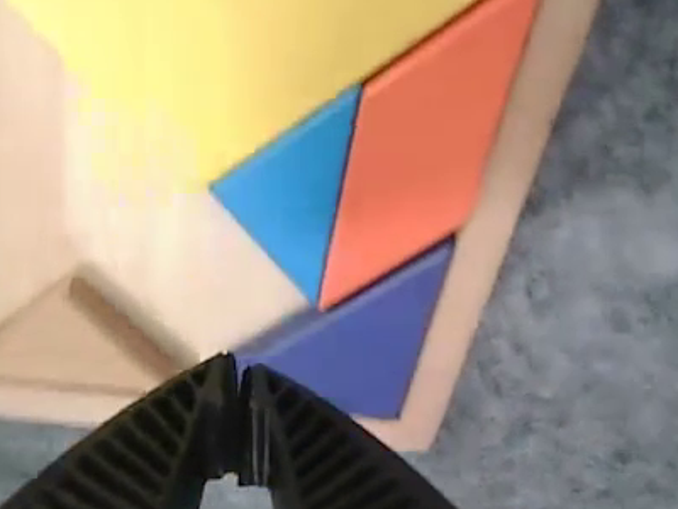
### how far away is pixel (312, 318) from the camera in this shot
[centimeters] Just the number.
16.2

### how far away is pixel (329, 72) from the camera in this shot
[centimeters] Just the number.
13.1

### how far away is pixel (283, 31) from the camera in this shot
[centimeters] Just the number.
12.6

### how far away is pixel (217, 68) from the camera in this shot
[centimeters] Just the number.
12.9

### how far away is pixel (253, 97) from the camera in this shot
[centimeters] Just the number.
13.2

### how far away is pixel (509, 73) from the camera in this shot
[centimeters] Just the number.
13.4

